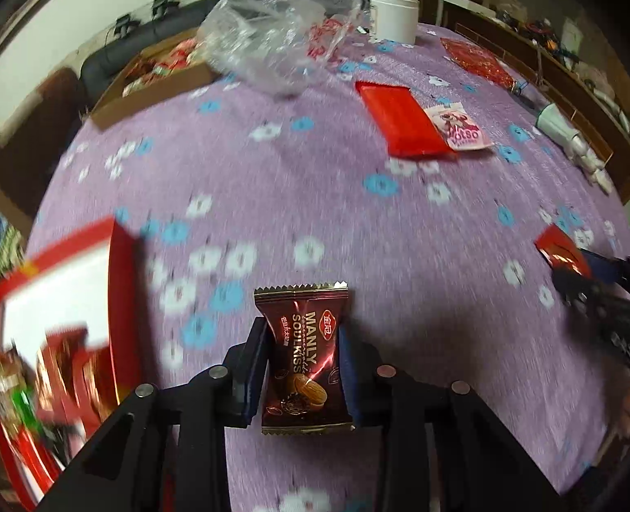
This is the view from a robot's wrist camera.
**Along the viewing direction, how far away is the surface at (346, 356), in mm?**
87

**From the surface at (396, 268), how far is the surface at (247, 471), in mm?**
141

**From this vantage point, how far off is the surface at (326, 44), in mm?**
219

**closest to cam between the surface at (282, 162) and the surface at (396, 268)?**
surface at (396, 268)

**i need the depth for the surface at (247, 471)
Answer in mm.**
92

